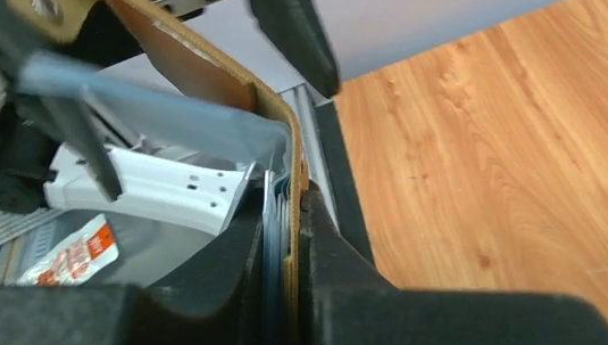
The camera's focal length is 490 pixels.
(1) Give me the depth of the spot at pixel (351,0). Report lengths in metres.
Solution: 0.678 m
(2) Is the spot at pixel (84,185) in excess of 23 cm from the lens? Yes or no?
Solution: yes
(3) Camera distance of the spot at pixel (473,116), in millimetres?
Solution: 633 mm
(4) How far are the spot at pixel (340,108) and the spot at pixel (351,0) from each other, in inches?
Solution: 6.2 in
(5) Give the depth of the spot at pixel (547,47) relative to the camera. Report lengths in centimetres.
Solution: 65.0 cm
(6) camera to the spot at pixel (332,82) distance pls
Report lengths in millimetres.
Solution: 164 mm
